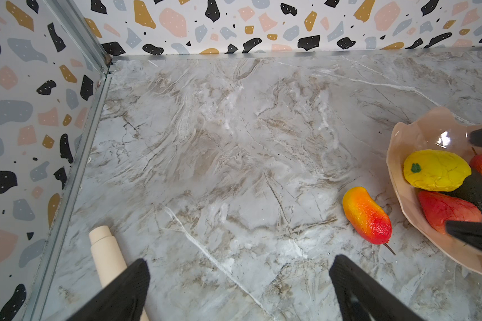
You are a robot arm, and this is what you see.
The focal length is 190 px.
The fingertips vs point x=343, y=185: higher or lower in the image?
lower
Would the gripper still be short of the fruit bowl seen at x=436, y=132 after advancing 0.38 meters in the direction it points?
no
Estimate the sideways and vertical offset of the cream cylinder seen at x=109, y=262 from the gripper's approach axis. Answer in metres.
left by 0.176 meters; down by 0.143 meters
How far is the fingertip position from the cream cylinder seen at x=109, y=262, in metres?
0.253 meters
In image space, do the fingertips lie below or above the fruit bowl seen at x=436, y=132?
below
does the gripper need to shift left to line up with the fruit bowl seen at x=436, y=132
no
